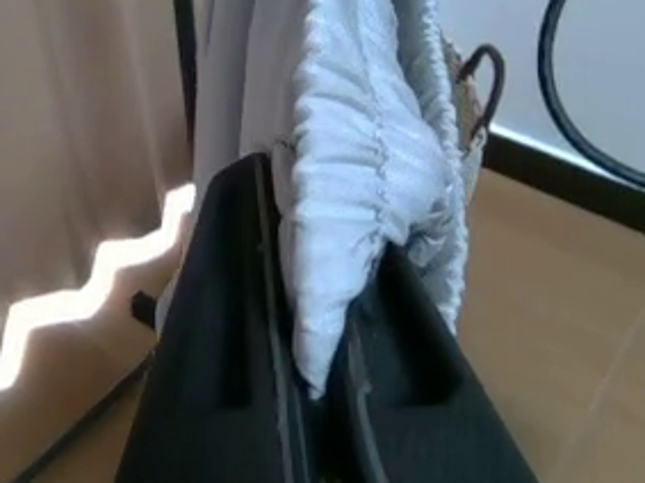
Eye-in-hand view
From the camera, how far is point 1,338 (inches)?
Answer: 44.3 inches
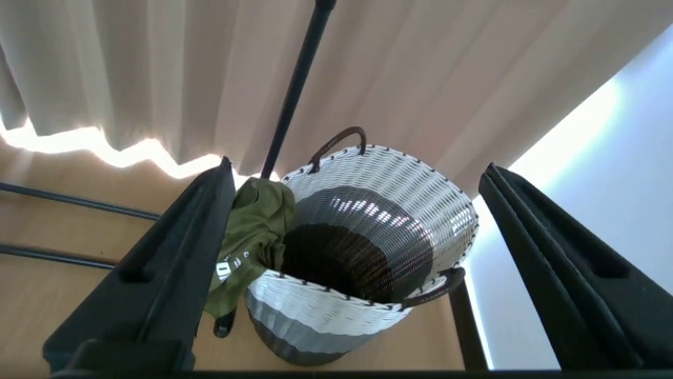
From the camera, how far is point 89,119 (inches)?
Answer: 35.8 inches
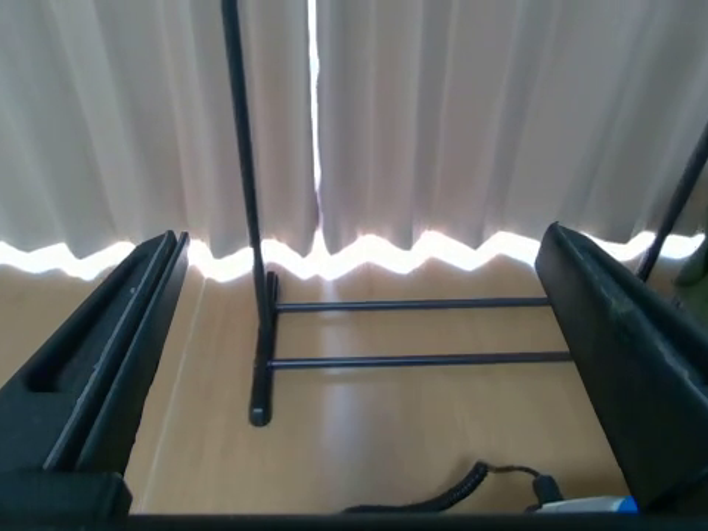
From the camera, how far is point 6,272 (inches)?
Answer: 43.7 inches
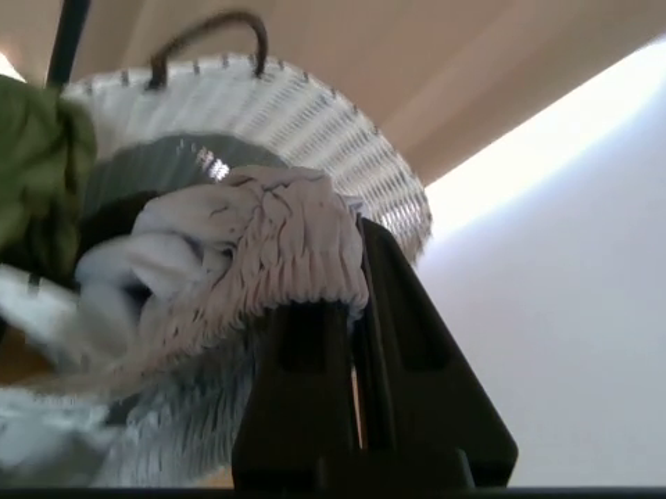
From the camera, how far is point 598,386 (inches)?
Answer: 25.0 inches
